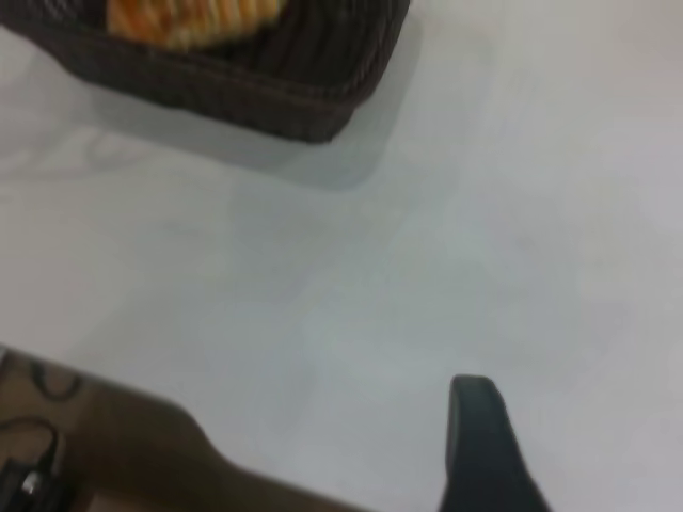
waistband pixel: Not visible.
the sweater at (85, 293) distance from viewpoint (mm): Can't see any sweater.
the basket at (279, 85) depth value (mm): 419
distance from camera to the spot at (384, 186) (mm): 504
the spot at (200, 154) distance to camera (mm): 517
